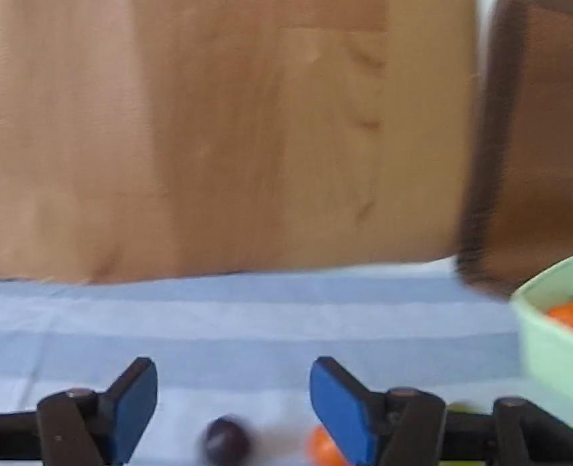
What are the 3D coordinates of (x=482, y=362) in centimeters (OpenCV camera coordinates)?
(14.1, 9.0, 33.0)

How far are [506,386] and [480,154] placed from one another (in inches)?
9.01

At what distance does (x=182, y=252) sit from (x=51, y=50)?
21.5 cm

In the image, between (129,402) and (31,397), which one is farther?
(31,397)

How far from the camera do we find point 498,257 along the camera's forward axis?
490 millimetres

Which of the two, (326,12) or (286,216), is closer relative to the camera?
(326,12)

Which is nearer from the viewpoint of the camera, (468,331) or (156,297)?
(468,331)

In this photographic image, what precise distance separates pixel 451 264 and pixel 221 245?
0.765ft

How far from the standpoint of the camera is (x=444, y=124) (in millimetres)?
441

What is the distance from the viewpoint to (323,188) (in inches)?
17.71

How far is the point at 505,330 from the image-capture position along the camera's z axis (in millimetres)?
377

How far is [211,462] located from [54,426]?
0.159 metres

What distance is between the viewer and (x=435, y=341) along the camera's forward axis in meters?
0.358

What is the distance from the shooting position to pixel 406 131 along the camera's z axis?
440mm

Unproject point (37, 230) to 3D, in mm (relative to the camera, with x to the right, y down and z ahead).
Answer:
(-226, -4, 416)

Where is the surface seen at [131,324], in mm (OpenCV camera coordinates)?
(-115, 69, 358)

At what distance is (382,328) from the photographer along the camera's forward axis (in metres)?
0.374

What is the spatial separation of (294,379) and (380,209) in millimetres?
214

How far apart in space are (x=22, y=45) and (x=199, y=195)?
0.207 meters

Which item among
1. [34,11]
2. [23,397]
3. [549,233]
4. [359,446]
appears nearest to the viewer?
[359,446]

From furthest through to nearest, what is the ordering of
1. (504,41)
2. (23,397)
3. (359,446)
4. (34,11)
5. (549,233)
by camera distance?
(549,233)
(504,41)
(34,11)
(23,397)
(359,446)

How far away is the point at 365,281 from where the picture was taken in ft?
1.504

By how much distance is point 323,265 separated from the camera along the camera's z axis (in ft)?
1.573
